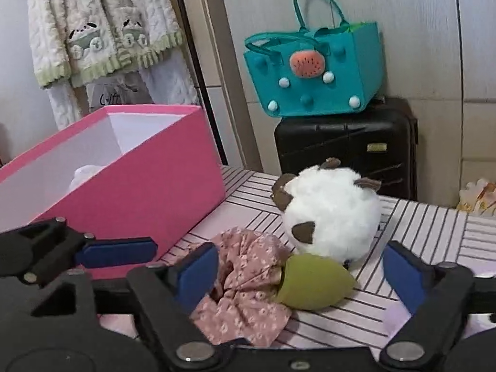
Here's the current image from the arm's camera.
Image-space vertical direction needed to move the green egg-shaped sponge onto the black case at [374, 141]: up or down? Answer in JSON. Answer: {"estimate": "up"}
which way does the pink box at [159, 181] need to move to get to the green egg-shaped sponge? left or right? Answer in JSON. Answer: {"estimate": "right"}
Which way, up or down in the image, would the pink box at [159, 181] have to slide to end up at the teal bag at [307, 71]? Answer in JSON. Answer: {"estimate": "up"}
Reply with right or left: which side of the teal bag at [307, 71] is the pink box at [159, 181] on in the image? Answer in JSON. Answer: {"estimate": "left"}
